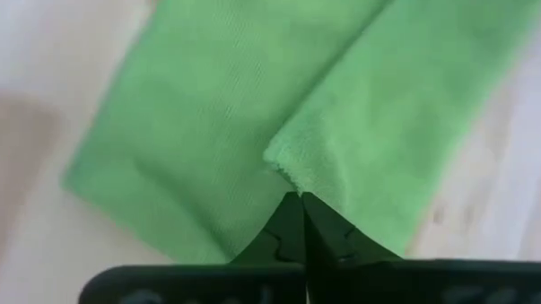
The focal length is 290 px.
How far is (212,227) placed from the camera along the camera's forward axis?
15.8 cm

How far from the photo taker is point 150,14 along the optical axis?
155 millimetres

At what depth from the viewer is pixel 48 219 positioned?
0.462 feet

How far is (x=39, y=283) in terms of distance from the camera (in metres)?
0.139

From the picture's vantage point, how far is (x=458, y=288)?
1.36 inches

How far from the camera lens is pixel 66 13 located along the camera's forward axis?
14.5 cm

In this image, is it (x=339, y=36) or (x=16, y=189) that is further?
(x=339, y=36)

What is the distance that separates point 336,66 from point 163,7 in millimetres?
103

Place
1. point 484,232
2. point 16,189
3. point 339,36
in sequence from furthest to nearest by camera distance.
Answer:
point 484,232
point 339,36
point 16,189

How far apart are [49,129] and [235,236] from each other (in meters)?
0.109

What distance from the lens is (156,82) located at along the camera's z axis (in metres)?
0.154

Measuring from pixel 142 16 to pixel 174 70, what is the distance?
3.3 cm

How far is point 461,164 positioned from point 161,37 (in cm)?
21.5

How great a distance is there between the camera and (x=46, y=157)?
0.141 m

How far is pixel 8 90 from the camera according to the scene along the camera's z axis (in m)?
0.138

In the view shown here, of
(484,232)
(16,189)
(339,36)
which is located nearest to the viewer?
(16,189)

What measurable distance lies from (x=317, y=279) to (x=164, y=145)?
109mm

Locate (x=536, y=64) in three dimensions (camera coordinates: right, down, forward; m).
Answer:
(0.212, -0.070, 0.231)

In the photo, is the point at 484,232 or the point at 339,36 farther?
the point at 484,232

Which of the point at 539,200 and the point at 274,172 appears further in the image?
the point at 539,200

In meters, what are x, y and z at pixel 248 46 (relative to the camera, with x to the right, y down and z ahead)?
(-0.013, -0.061, 0.167)

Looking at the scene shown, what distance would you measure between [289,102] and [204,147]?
56mm

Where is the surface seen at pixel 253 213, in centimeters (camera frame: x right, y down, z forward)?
(-1.0, 3.5, 16.4)
